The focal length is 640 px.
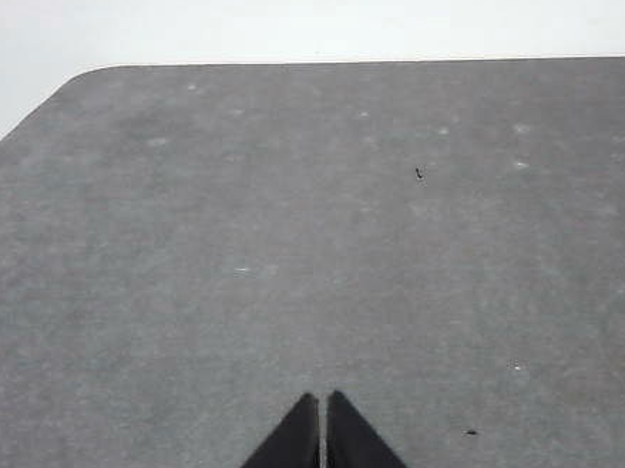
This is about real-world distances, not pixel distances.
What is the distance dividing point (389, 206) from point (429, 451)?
0.672 ft

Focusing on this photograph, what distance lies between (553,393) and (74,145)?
0.416 metres

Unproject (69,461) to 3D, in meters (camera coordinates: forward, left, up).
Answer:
(0.257, 0.097, -0.091)

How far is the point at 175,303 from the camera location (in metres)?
0.345

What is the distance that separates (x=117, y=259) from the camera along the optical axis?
38.5cm

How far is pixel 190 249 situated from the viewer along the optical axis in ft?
1.286

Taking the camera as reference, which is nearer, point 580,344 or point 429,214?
point 580,344

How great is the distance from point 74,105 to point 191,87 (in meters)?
0.113

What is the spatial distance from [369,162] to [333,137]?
0.193 ft

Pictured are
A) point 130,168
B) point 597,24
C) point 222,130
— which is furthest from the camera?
point 597,24

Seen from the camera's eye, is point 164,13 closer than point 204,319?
No

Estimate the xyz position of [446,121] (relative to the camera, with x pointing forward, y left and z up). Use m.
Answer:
(0.557, -0.115, 0.096)

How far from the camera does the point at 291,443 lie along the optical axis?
0.324ft

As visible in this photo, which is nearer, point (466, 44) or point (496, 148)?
point (496, 148)

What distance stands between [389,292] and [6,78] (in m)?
0.564

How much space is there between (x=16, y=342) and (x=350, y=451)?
10.77 inches

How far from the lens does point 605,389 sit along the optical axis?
0.282 metres

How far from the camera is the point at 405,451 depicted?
10.08 inches

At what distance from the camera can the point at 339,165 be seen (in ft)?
1.604

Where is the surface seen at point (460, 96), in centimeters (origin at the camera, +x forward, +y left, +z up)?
(61.2, -14.0, 13.0)

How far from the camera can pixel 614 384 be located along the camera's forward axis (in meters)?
0.285

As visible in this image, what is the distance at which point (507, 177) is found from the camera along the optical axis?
1.522 feet

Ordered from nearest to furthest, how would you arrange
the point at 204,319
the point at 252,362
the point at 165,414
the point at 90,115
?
the point at 165,414, the point at 252,362, the point at 204,319, the point at 90,115
